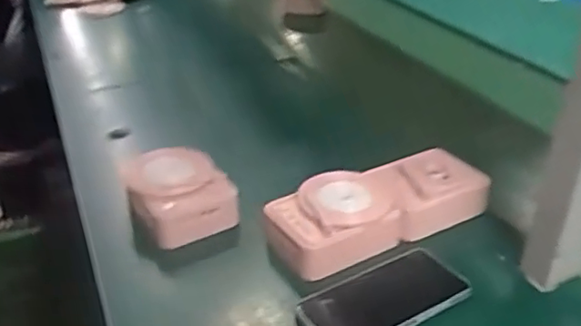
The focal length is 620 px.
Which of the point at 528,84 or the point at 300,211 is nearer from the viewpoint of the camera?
the point at 300,211

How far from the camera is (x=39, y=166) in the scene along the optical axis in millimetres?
1440

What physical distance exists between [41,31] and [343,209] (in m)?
0.829

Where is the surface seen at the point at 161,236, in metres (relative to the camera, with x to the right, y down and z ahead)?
(-0.139, 0.079, 0.662)

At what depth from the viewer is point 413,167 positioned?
0.723m

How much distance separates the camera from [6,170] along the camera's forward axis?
146.4 centimetres

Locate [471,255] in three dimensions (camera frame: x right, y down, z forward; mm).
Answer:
(198, 101, 675)

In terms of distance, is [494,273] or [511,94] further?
[511,94]

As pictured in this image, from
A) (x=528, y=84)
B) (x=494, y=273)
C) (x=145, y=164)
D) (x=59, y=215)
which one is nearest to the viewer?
(x=494, y=273)

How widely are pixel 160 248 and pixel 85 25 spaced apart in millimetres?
1046

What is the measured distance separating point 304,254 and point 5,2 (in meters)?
1.548

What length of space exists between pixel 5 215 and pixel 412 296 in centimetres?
123.6

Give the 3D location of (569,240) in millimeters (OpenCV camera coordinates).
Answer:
(264, 74, 582)

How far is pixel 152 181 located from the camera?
2.335ft

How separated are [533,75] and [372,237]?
749 millimetres

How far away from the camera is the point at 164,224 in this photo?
2.160 feet

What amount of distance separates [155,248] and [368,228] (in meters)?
0.230

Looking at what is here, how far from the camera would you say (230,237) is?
0.692 m

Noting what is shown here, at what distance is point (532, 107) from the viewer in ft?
4.304

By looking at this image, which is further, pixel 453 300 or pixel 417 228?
pixel 417 228

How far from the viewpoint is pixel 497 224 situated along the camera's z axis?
69.6cm

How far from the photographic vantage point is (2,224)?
151.5cm

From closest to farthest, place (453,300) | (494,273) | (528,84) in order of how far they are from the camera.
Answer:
1. (453,300)
2. (494,273)
3. (528,84)
